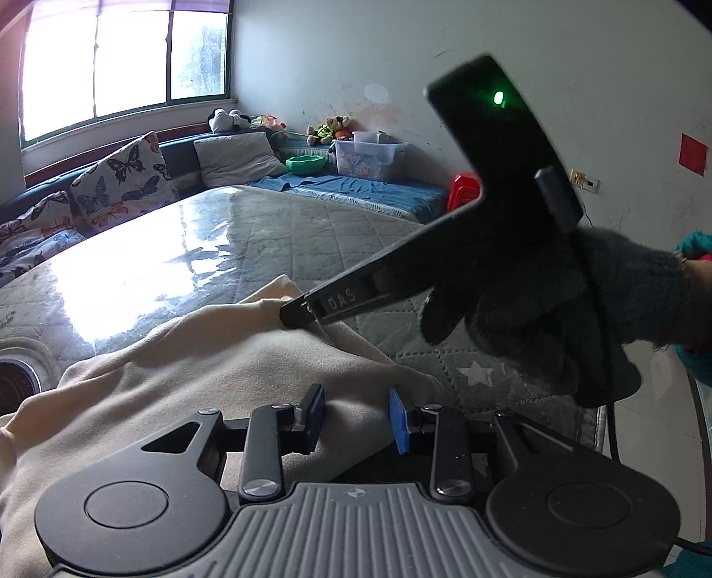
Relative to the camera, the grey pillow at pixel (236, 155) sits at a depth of 6 feet.
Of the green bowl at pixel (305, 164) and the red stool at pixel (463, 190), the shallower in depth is the red stool.
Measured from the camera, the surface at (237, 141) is 6 feet away.
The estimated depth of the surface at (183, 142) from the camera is 6 feet.
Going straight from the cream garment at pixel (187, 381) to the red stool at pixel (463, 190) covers 6 feet.
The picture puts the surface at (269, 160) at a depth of 7 feet.
